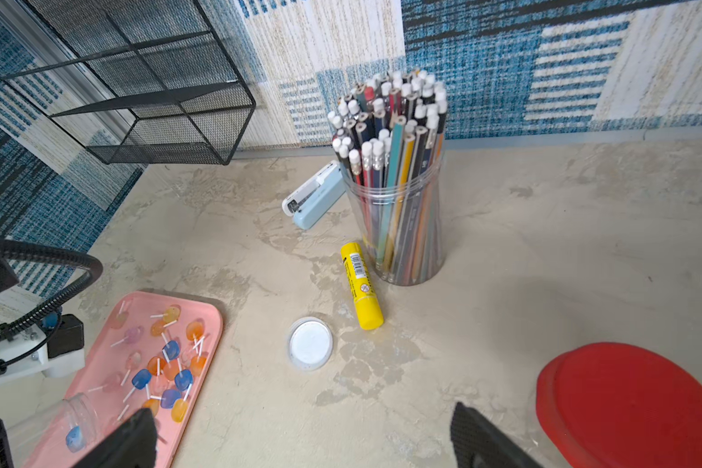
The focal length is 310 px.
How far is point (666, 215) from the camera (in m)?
0.290
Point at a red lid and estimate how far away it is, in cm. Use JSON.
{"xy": [629, 418], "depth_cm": 16.0}
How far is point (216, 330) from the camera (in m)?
0.398
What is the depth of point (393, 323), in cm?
33.0
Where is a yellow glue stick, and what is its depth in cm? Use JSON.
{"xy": [370, 314], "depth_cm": 32.2}
